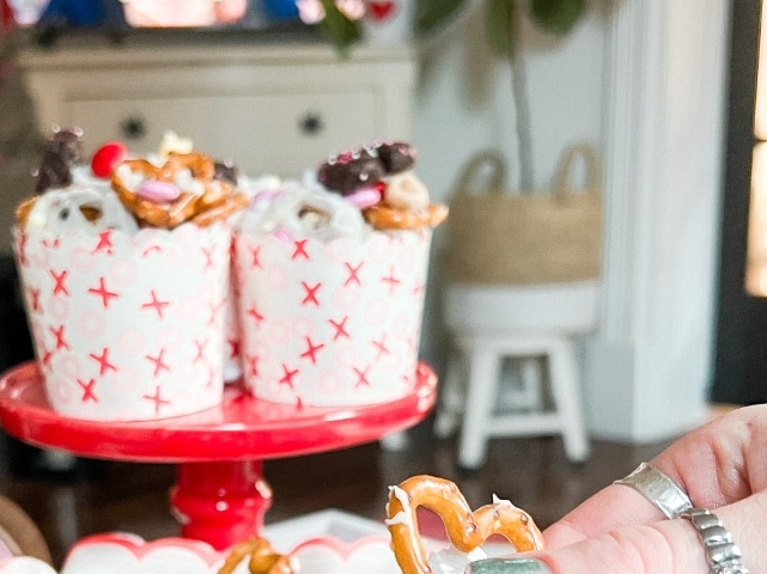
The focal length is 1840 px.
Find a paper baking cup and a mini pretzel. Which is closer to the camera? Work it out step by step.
Paper baking cup: pixel (128, 317), depth ≈ 70.3 cm
Mini pretzel: pixel (461, 539), depth ≈ 42.2 cm
Depths: 42.2 < 70.3
Closer to the camera: mini pretzel
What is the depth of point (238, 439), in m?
0.694
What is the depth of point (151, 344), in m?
0.708
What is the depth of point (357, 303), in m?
0.722
